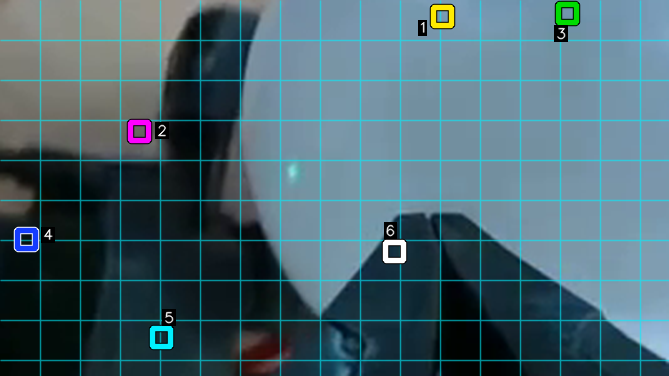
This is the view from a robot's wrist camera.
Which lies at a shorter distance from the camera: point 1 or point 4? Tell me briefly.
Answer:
Point 1 is in front.
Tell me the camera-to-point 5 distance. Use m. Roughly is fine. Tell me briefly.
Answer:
About 0.17 metres from the camera.
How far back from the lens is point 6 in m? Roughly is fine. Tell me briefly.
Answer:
Maybe 0.09 metres.
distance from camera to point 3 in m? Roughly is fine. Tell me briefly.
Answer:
0.13 metres, roughly.
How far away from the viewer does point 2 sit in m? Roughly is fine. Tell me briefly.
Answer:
The depth is 0.28 metres.
